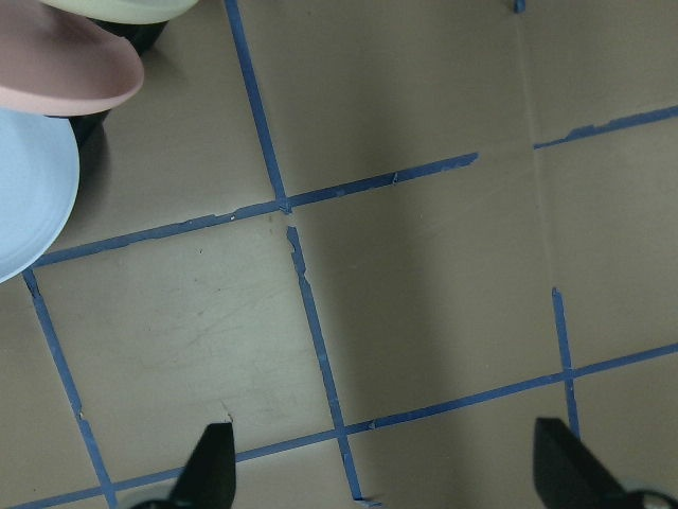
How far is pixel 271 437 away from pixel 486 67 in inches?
16.20

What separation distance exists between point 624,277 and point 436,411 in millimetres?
233

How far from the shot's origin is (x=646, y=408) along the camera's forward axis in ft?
1.76

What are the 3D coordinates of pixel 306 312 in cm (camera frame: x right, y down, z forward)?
(-4.0, 5.7, 48.0)

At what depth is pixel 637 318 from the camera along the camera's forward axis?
509mm

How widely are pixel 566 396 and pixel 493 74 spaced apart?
336 mm

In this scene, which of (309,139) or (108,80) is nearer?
(108,80)

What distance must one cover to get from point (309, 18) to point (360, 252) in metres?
0.21

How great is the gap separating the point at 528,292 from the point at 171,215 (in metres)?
0.35

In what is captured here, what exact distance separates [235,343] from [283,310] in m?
0.06

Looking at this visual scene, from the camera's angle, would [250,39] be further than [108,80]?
Yes

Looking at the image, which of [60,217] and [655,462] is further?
[655,462]

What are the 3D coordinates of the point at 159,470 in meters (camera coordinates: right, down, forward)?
(-0.193, 0.222, 0.506)

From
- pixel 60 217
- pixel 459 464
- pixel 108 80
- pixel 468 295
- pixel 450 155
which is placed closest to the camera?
pixel 108 80

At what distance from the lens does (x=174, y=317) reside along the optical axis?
1.545 ft

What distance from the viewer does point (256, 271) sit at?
18.35 inches

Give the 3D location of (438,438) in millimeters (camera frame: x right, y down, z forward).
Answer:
(96, 196, 526)

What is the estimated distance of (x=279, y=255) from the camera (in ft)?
1.52

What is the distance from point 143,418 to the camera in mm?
493

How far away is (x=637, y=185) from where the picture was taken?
0.47m

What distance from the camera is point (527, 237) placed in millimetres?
476

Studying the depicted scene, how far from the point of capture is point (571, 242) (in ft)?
1.58

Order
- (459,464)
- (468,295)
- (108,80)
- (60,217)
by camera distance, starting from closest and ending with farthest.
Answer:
1. (108,80)
2. (60,217)
3. (468,295)
4. (459,464)
